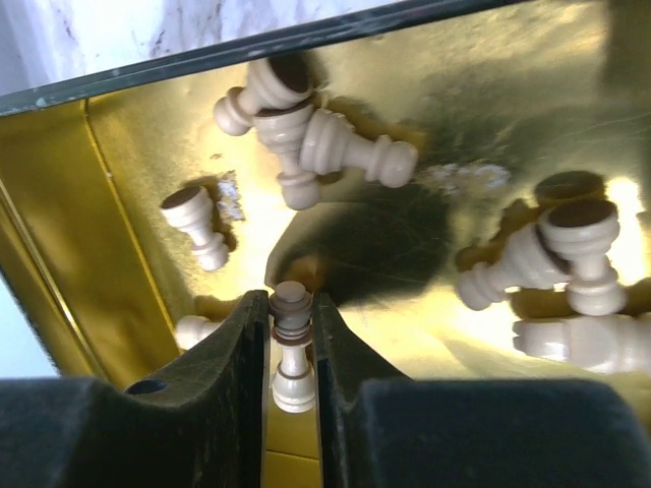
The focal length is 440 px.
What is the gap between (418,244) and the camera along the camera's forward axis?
130 mm

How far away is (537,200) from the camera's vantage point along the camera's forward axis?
0.113 meters

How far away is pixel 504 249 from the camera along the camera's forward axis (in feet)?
0.378

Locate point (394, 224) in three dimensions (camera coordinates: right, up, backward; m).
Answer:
(0.020, 0.006, -0.129)

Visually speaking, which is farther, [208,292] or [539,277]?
[208,292]

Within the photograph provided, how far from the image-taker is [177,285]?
171 mm

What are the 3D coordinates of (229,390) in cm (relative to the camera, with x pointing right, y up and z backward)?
(-1.6, -2.4, -7.2)

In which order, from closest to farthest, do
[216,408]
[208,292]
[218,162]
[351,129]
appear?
1. [216,408]
2. [351,129]
3. [218,162]
4. [208,292]

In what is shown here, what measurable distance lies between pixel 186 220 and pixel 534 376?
118 mm

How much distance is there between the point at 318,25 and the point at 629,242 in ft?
0.306

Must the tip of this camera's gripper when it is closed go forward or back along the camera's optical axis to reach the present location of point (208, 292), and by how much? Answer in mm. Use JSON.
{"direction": "forward", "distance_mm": 19}

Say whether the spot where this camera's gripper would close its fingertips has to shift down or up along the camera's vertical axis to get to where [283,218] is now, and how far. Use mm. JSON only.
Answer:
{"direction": "up", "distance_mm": 28}

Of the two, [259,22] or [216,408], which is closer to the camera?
[216,408]

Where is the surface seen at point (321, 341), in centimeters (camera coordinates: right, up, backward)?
(-0.1, -2.2, -9.9)

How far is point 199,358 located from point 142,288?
0.093 metres

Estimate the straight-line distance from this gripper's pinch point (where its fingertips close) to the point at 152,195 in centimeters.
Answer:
6.2

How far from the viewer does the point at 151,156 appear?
0.145 meters

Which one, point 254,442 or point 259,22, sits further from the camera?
point 259,22

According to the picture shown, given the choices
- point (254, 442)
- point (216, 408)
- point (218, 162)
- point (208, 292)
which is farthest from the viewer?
point (208, 292)

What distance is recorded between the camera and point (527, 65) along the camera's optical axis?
10.0 centimetres

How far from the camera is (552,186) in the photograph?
0.110 meters

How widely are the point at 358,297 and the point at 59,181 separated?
102mm

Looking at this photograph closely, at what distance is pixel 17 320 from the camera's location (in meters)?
0.163

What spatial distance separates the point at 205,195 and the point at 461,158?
7.7 cm

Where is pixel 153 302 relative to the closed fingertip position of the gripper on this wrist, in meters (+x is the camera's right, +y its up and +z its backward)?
(-0.058, -0.004, -0.025)

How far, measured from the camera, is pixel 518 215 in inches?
4.57

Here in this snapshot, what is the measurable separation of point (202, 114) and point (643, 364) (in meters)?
0.134
